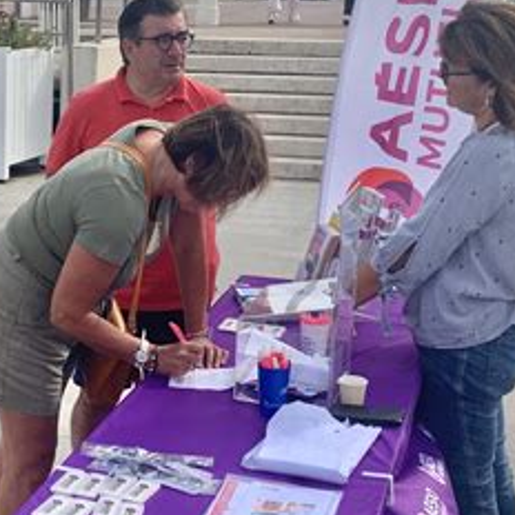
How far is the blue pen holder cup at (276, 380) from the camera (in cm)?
253.1
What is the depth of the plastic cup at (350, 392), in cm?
258.6
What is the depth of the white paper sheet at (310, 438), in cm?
227.1
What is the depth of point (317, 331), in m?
3.01
